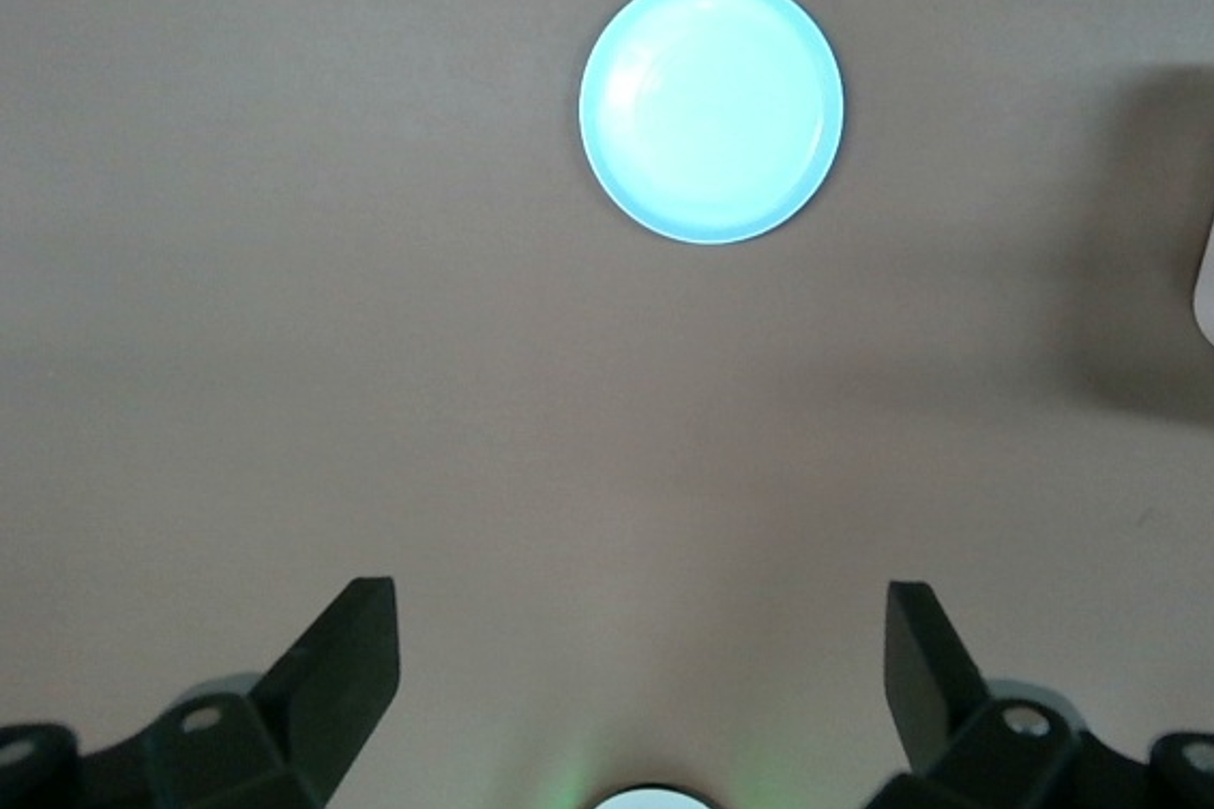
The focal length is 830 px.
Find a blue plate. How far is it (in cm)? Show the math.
Position in the image: (713, 91)
Opposite edges: (580, 109), (841, 109)
Span in pixels = 841 − 580 = 261 px
True span ≈ 18.5 cm
Depth = focal length × true span ÷ span in pixels = 830 × 18.5 ÷ 261 = 58.8 cm
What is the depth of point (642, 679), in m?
0.697
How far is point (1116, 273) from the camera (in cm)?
60.8
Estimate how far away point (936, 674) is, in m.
0.118
